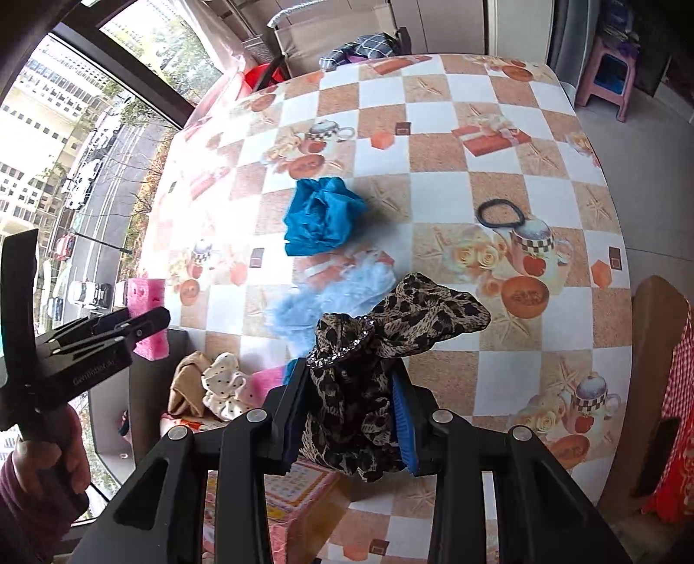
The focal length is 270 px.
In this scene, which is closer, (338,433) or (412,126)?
(338,433)

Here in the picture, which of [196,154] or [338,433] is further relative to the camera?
[196,154]

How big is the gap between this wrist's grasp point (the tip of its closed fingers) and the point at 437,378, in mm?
134

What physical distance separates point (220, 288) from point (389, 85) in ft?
1.233

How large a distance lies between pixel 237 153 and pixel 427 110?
0.298 metres

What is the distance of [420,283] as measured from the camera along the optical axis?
12.9cm

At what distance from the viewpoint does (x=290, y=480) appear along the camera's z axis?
0.512 ft

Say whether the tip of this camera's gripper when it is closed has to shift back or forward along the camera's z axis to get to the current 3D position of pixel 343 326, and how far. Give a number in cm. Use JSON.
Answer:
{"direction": "back", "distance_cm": 2.4}

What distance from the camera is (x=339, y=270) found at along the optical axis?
27.8cm

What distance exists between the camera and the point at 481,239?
237 mm

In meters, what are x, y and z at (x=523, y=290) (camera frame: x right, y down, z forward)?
(0.166, -0.006, 0.217)

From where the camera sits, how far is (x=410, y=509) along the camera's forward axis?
20.9cm

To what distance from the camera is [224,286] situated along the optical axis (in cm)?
32.3

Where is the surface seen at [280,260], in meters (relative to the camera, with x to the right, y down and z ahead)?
(-0.081, -0.042, 0.302)

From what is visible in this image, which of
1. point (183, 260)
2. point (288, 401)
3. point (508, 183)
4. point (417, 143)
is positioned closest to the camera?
point (288, 401)

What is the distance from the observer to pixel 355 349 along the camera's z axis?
101 mm

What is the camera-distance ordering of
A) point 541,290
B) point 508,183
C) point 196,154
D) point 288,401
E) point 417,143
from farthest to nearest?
point 196,154 > point 417,143 > point 508,183 > point 541,290 > point 288,401

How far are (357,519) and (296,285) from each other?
0.907 ft

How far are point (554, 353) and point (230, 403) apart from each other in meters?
0.329

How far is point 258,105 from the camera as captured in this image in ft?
1.205

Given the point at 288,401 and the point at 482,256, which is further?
the point at 482,256

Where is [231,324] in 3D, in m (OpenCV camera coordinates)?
(-0.147, 0.034, 0.310)

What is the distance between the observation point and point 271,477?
155 millimetres

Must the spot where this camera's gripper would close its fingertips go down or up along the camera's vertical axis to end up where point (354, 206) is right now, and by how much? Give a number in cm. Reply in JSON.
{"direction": "up", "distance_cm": 11.7}

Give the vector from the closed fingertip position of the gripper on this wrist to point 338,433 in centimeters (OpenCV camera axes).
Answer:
(-0.6, 1.6, -3.6)

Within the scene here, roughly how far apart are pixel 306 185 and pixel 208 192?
0.709 ft

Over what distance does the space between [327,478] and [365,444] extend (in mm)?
111
